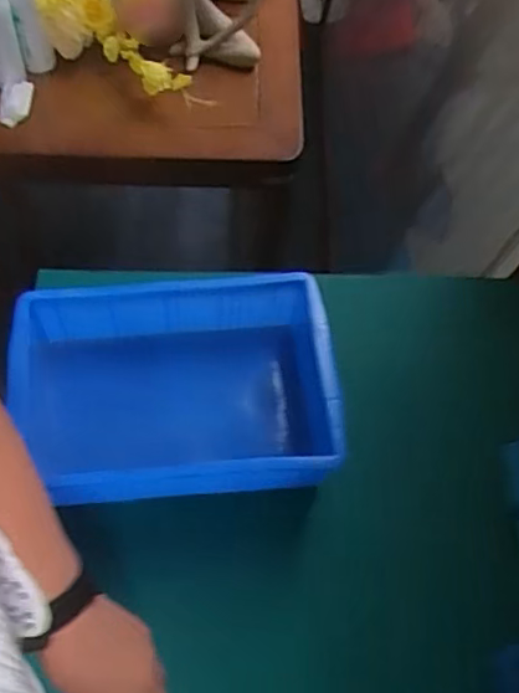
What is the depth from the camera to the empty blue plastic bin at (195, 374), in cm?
64.6
